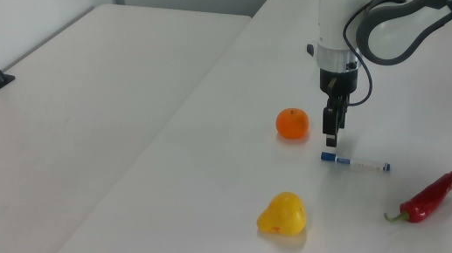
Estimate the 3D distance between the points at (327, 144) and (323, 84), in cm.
13.5
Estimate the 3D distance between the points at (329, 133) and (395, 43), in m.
0.260
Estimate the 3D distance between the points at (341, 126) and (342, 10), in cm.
29.9
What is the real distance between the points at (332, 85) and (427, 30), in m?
0.230
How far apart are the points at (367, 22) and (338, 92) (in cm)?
19.2
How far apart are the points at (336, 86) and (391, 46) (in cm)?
18.6
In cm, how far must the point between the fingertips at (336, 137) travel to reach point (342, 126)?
3.5
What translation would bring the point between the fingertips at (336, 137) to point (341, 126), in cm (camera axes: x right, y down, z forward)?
1.5, -2.5, 2.0
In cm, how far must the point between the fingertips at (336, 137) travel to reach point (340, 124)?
3.6
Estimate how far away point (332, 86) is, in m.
1.040
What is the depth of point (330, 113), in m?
1.039
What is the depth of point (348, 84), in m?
1.035
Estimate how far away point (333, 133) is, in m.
1.062
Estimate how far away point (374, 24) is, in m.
0.868
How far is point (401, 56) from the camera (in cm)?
88.3
